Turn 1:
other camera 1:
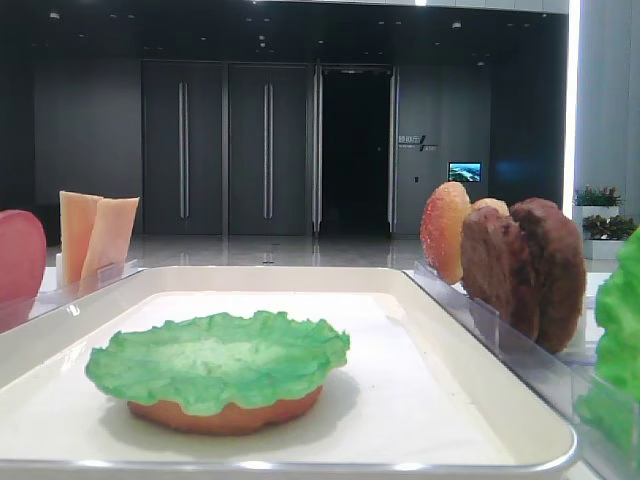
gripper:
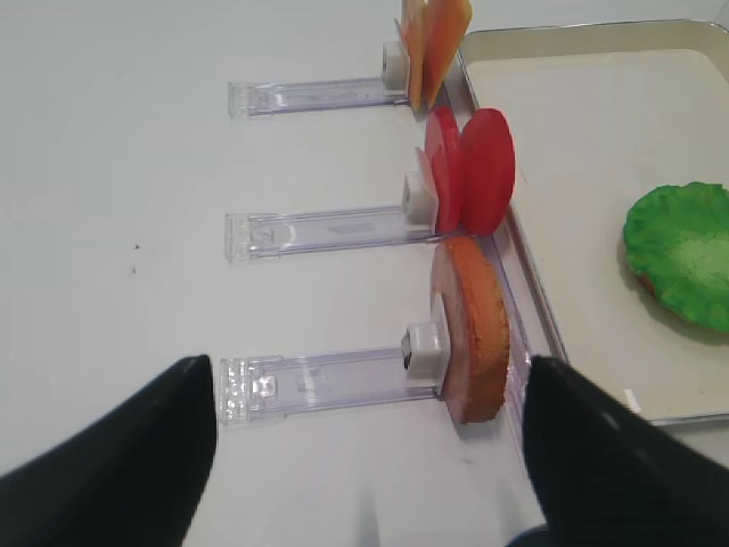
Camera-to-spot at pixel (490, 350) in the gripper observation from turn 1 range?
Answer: Approximately 24.7 cm
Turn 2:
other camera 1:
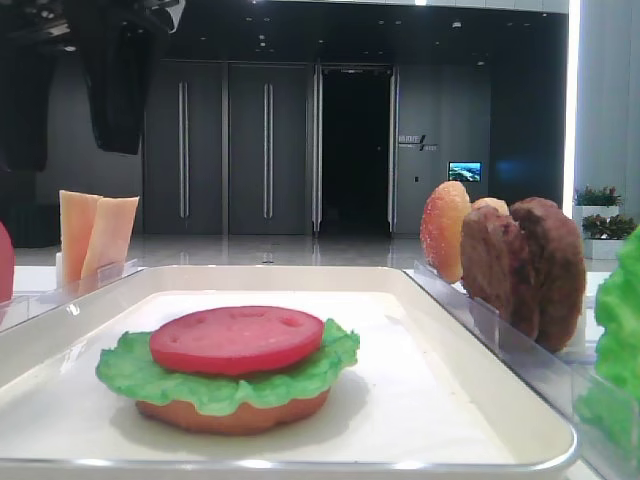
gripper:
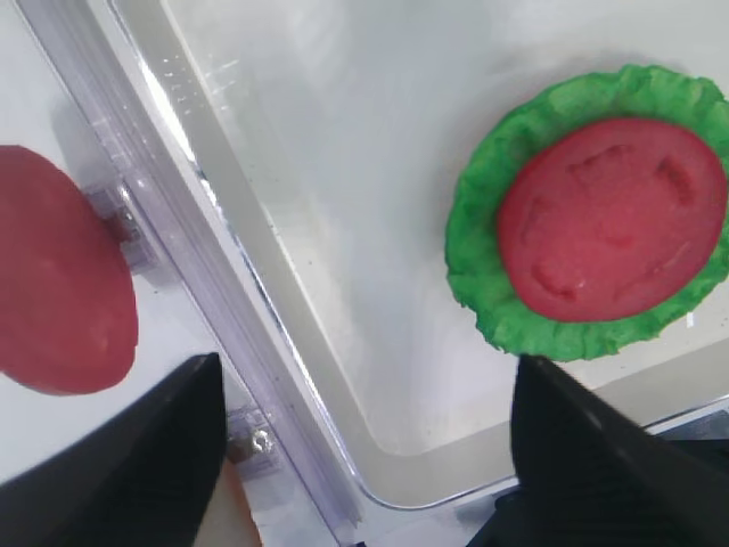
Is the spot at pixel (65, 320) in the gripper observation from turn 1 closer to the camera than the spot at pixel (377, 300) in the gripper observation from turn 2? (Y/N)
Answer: N
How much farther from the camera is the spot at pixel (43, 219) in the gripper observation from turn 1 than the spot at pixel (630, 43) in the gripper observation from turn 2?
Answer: 19.6 cm
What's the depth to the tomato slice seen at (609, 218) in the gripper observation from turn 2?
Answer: Approximately 20.0 cm
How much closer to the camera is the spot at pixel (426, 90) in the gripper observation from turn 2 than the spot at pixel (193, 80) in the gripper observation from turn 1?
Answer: 29.2 cm
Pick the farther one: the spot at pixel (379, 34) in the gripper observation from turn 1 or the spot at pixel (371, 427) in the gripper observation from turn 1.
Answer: The spot at pixel (379, 34) in the gripper observation from turn 1
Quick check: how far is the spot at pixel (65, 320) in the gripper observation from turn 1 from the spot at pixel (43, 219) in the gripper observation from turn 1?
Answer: Approximately 9.2 cm
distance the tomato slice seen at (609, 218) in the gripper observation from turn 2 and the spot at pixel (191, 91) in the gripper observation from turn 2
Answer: Approximately 15.5 cm
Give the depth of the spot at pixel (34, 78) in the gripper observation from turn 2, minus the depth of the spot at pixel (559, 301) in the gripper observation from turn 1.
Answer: -17.4 cm
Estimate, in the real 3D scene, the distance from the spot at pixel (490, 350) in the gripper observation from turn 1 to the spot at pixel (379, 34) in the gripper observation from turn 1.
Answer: Approximately 38.7 cm
